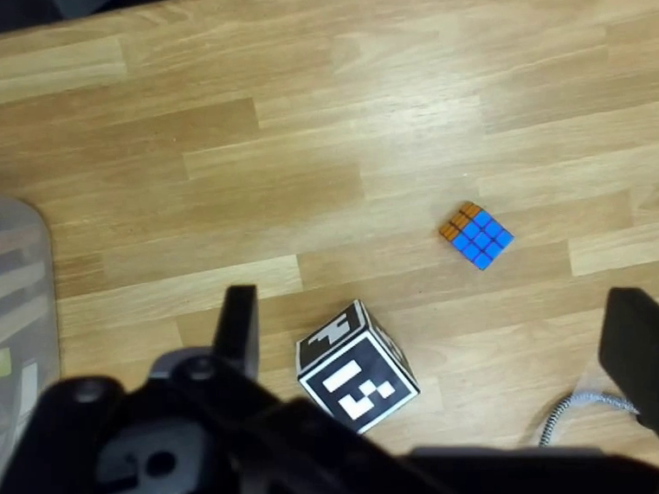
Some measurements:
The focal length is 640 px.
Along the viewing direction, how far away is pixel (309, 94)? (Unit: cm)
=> 41.2
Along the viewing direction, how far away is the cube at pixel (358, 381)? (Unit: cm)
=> 38.9
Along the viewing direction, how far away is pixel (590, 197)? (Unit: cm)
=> 43.8
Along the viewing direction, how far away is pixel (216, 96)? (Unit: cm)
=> 40.9
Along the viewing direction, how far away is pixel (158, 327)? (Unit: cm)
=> 44.4
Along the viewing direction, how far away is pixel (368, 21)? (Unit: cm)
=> 40.4
